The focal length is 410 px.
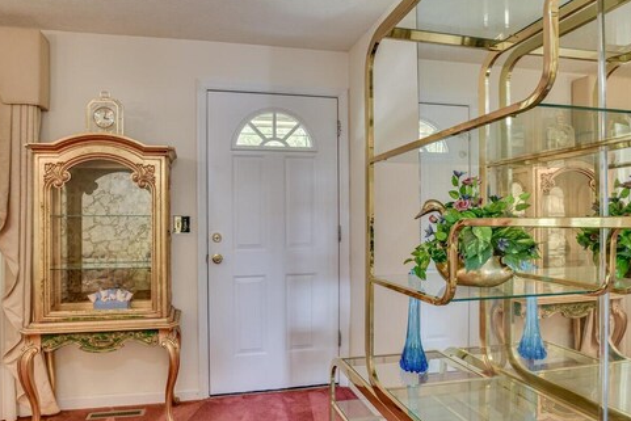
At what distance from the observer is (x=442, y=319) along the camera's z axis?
5.37ft

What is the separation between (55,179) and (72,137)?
245 millimetres

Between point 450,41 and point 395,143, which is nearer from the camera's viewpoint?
point 450,41

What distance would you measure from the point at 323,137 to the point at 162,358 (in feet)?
5.80

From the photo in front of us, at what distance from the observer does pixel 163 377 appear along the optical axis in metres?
2.46

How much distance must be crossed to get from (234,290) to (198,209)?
572mm

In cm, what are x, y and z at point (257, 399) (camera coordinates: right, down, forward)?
(-37, 119, 254)

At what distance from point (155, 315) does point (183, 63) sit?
155 centimetres

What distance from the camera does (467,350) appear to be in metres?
1.48

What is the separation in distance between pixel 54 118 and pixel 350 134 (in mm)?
1850

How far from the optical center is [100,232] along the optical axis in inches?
89.9

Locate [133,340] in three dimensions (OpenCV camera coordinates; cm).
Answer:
(-100, 71, 215)

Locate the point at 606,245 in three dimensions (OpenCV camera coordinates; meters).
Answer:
(0.68, 0.08, 1.02)

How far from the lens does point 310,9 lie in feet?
7.30

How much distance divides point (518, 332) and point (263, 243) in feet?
5.50

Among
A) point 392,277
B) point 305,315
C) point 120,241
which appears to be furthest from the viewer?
point 305,315

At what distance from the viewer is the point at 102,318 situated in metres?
2.08

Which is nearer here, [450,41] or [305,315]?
[450,41]

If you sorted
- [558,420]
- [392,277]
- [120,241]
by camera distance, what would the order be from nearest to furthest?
1. [558,420]
2. [392,277]
3. [120,241]

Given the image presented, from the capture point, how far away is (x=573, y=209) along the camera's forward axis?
111 centimetres

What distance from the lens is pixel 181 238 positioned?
2509mm

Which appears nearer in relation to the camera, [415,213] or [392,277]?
[392,277]

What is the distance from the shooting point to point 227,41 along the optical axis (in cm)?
258
